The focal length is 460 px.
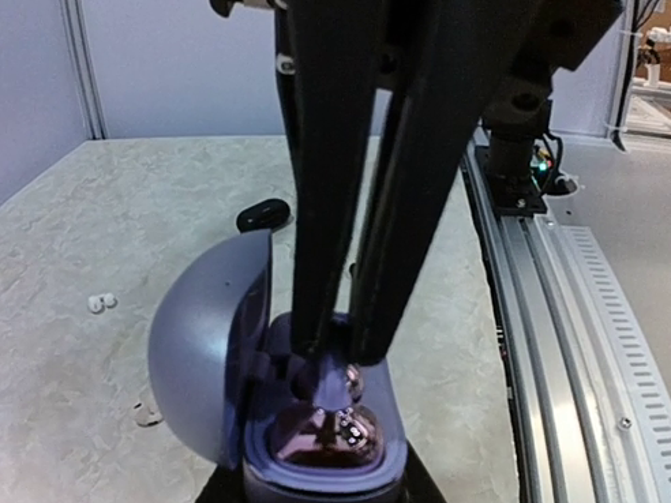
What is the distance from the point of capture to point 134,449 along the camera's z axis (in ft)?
0.948

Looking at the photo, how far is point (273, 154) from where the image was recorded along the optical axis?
0.704 metres

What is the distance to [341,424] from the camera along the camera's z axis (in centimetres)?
6.6

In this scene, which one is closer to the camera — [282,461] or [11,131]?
[282,461]

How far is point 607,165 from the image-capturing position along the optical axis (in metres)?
0.644

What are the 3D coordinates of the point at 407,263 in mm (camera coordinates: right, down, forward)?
(10, 2, 63)

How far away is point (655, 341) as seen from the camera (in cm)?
34.7

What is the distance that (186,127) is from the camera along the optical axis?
0.858m

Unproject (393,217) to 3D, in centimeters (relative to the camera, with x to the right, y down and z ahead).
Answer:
(0.8, -0.5, 6.2)

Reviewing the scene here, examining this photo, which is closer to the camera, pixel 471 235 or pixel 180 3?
pixel 471 235

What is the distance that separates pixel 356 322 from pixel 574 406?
1.046 ft

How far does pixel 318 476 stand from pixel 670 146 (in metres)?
0.947

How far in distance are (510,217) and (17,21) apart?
32.99 inches

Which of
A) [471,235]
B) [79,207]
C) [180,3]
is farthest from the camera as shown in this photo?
[180,3]

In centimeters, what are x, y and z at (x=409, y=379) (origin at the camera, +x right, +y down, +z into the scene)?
(5.7, 9.8, 34.2)

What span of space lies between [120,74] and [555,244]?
825 mm

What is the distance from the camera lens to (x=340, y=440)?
6.5 cm

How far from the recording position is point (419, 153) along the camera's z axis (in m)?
0.060

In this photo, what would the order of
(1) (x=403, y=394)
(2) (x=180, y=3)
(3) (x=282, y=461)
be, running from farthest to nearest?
(2) (x=180, y=3)
(1) (x=403, y=394)
(3) (x=282, y=461)

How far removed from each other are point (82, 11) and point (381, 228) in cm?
96.5

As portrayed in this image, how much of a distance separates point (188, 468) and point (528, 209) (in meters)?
0.454

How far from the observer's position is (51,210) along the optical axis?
585mm
